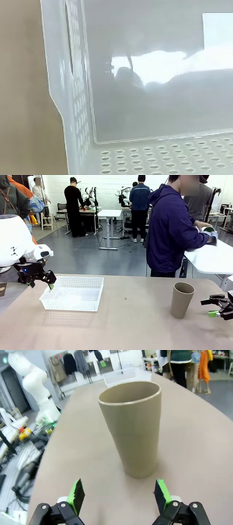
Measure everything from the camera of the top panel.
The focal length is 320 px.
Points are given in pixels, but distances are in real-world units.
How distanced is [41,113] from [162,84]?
0.11 meters

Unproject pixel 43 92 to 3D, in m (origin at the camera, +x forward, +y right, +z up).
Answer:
(0.265, -0.062, -0.004)

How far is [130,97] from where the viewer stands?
0.27 meters

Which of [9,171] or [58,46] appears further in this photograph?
[9,171]

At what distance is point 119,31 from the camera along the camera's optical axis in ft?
0.86

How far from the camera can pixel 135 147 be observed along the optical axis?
0.869 ft

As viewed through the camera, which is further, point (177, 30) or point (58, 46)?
point (177, 30)

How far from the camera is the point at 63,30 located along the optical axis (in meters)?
0.19

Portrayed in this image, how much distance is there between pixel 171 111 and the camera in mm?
272

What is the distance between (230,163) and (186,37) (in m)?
0.11

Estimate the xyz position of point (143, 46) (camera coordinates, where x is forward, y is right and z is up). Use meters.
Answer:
(0.264, 0.023, 0.034)

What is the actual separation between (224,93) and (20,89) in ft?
0.59

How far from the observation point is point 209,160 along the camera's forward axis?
0.748 feet

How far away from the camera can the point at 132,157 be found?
0.817 feet

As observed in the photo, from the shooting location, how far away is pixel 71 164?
198mm

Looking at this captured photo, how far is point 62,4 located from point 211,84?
0.15 meters

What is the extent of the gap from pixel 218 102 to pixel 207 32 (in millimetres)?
63

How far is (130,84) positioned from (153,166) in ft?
0.24

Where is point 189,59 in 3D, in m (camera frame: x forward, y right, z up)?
(0.267, 0.064, 0.024)

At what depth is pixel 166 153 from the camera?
0.25 meters
